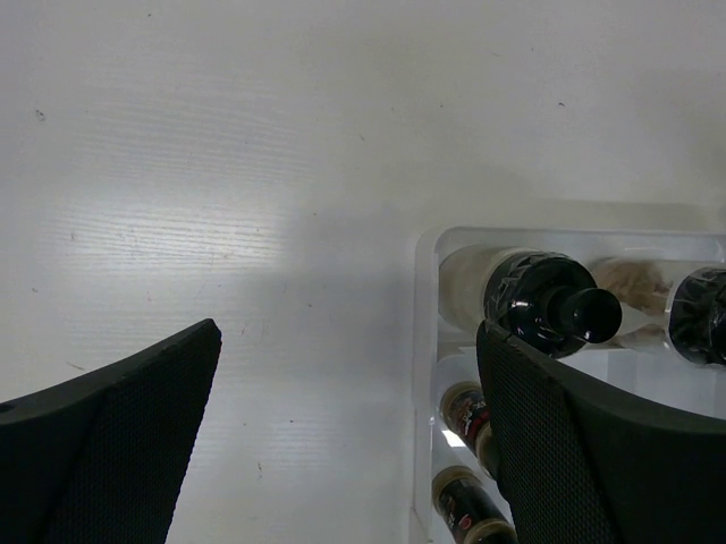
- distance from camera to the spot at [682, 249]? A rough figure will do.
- Depth: 14 in.
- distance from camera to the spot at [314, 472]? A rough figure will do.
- Depth: 13 in.
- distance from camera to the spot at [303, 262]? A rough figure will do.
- Depth: 13 in.
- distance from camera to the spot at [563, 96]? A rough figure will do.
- Depth: 13 in.
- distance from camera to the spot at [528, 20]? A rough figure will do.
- Depth: 13 in.
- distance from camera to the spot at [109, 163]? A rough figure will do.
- Depth: 12 in.
